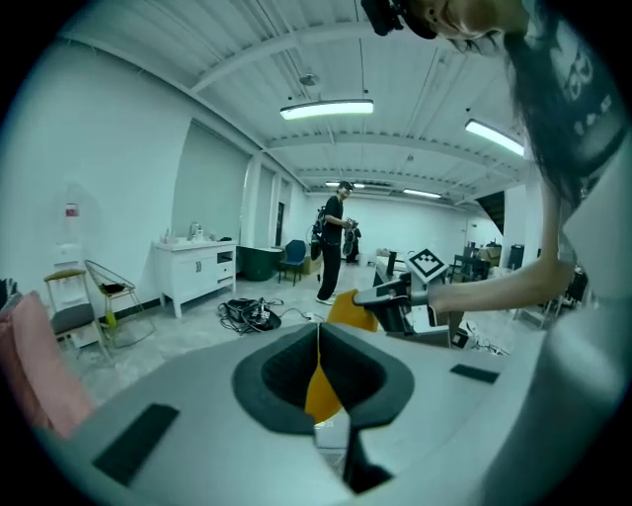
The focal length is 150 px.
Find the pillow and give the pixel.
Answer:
[348,307]

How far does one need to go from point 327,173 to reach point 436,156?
109.59 inches

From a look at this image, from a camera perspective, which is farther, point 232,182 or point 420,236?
point 420,236

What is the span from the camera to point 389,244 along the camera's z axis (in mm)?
4353

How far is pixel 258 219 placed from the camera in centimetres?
329.8

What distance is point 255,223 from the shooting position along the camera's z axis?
3209mm

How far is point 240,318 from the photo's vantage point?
1.35 metres

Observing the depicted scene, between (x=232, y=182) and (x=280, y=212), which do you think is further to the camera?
(x=280, y=212)

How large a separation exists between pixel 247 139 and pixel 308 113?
5.144 ft

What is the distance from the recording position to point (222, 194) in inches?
86.97

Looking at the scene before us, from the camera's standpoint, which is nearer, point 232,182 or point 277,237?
point 232,182

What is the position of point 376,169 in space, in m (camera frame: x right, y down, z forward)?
(1.598, -2.176, 3.502)

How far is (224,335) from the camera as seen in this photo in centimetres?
114.6

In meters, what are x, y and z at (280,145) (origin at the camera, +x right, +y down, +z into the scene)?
(-0.709, -2.109, 2.563)

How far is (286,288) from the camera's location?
248.6cm

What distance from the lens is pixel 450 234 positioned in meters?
3.87

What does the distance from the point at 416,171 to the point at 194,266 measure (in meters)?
4.81

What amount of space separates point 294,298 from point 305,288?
0.47 meters
